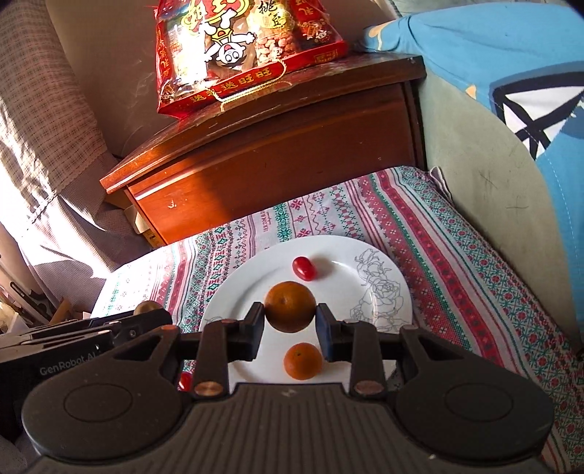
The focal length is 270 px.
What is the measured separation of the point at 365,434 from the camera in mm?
42

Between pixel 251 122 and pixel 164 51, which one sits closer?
pixel 251 122

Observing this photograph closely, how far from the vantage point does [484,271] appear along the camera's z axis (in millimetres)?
196

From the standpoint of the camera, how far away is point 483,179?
0.215m

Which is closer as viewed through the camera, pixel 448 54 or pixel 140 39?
pixel 448 54

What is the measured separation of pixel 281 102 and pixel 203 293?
0.812 ft

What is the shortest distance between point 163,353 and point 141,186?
0.383 metres

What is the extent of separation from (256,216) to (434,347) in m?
0.337

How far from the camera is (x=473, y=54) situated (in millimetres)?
142

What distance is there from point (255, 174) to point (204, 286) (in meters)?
0.166

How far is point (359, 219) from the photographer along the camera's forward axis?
0.325 meters

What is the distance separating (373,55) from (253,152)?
0.815ft

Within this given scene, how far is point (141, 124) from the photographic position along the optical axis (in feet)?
2.271

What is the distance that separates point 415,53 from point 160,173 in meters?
0.391

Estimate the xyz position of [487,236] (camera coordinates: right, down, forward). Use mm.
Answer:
(215, -9, 235)

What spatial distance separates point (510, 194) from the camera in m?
0.175

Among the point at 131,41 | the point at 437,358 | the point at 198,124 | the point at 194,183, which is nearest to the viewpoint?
the point at 437,358

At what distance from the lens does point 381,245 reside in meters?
0.281

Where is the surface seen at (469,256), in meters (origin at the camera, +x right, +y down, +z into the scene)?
(0.170, 0.010, 0.214)

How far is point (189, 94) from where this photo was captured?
46.4 centimetres

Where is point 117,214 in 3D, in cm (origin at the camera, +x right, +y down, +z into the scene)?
(-40.6, -7.4, 55.2)

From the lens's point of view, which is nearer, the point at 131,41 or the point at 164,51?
the point at 164,51

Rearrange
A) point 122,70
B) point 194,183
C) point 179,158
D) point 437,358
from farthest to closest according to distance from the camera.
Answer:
point 122,70 → point 194,183 → point 179,158 → point 437,358
